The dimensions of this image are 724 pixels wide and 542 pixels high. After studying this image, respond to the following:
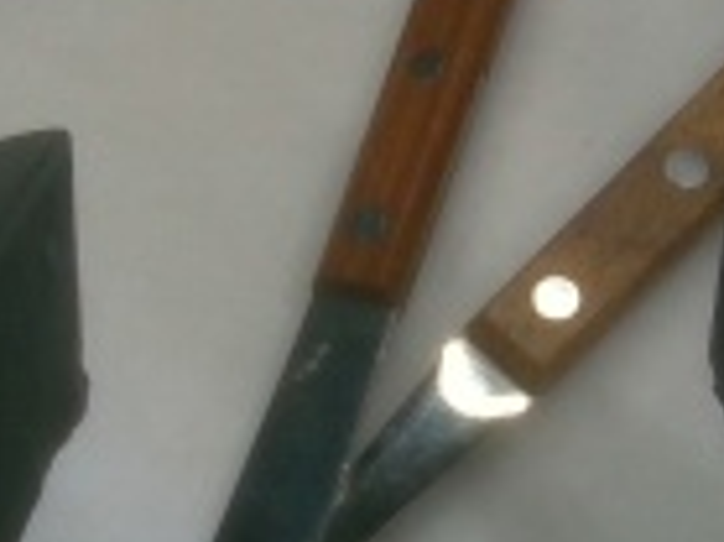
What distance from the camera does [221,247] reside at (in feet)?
0.56

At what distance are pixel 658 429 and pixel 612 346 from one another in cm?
1.3

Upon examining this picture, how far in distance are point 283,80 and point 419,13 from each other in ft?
0.08

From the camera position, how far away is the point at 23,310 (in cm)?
8.3

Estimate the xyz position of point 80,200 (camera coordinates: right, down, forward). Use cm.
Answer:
(-4.4, -1.1, 17.5)

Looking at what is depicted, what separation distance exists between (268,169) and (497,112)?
37 millimetres

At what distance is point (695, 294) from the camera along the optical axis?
16.5 centimetres

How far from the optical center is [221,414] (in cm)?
16.2

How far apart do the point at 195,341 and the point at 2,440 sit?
87 millimetres

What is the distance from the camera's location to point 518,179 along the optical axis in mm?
172

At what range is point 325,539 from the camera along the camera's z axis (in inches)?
5.77

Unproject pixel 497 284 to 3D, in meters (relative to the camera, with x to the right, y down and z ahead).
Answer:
(0.019, 0.001, 0.167)

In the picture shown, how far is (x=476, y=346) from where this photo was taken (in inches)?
6.08

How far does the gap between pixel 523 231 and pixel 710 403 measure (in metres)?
0.04

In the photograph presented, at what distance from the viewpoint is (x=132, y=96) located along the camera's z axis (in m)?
0.18

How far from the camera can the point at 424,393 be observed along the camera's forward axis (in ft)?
0.50

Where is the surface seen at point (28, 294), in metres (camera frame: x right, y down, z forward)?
(-0.025, 0.002, 0.083)
